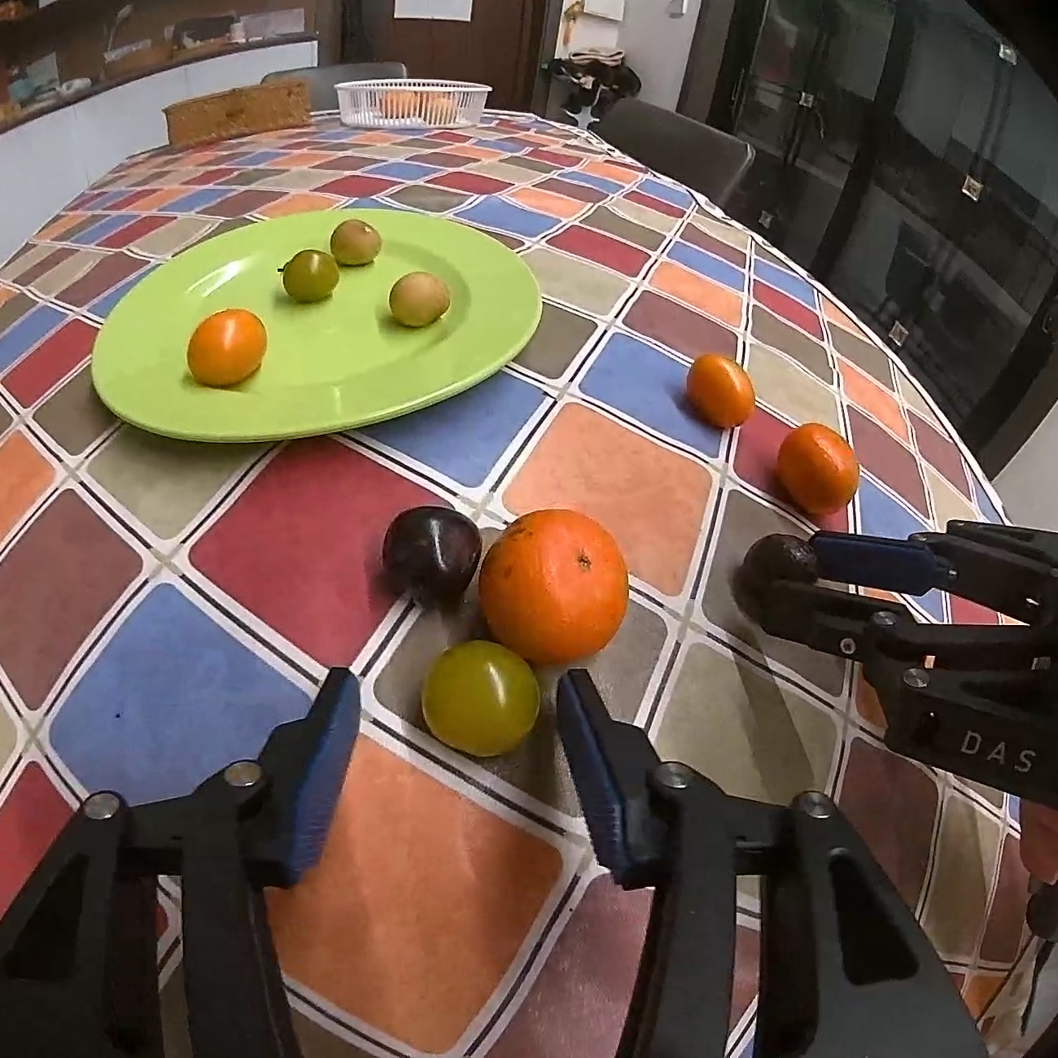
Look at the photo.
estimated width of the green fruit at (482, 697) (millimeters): 29
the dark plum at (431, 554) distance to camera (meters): 0.13
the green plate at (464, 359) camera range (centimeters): 18
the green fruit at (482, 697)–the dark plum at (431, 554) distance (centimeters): 4
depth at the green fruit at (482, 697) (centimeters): 11
